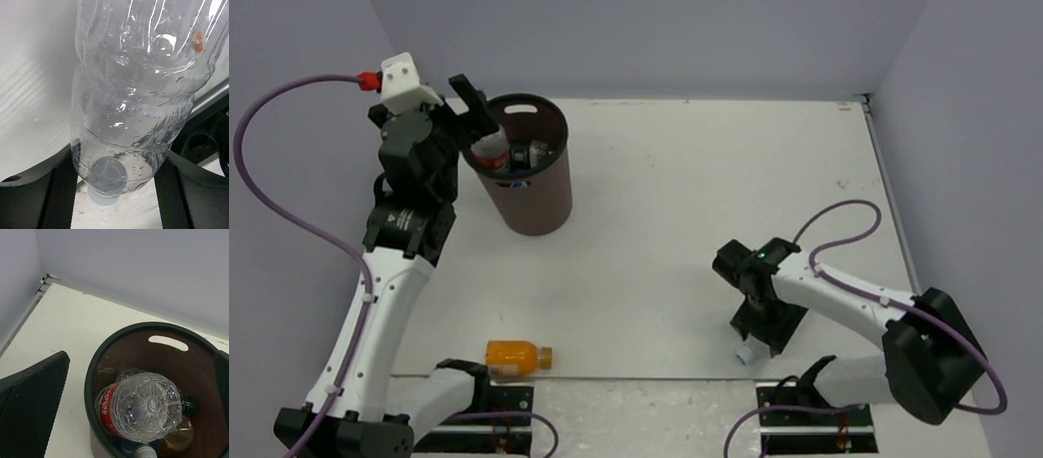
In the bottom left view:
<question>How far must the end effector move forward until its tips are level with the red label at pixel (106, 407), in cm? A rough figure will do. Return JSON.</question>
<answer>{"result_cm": 2}</answer>
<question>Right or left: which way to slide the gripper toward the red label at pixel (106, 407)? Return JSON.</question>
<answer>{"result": "left"}</answer>
